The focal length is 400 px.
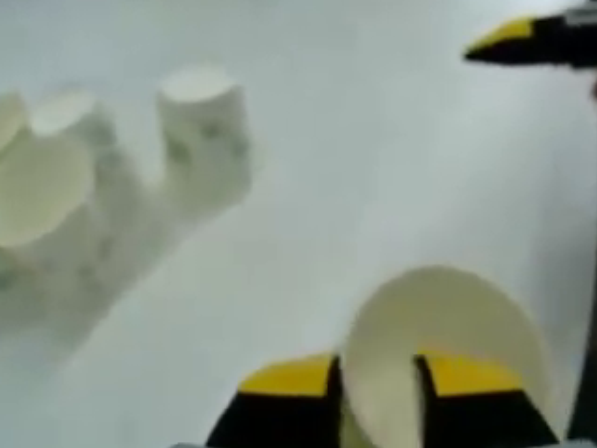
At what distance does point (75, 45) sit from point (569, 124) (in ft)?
1.966

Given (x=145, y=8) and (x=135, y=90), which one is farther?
(x=145, y=8)

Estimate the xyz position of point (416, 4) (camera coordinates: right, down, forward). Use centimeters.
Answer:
(16.6, -32.3, 50.7)

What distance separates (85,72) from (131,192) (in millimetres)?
215

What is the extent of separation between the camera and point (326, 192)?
0.285 meters

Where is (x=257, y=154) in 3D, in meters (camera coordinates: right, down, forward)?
(-0.033, -0.053, 0.306)

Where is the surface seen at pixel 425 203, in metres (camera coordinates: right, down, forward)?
(0.093, -0.014, 0.282)

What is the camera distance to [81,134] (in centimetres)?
20.4

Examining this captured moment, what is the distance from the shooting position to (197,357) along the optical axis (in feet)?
0.699

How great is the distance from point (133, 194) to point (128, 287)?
0.235 feet

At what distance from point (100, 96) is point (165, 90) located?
185mm

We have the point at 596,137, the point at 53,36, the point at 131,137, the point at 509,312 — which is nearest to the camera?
the point at 509,312

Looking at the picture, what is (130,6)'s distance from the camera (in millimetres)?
477

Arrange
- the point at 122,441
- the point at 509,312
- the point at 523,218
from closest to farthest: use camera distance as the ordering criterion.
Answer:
the point at 509,312
the point at 122,441
the point at 523,218

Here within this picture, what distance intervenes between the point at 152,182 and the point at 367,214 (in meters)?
0.161

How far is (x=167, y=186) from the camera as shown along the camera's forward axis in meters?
0.284

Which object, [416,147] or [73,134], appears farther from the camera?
[416,147]

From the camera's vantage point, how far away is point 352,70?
383 millimetres

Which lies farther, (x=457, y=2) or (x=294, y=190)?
(x=457, y=2)

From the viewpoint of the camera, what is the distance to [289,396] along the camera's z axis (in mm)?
93

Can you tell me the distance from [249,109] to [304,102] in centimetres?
5.0

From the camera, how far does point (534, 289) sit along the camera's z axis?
237 mm

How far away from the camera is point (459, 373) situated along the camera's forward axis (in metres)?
0.095
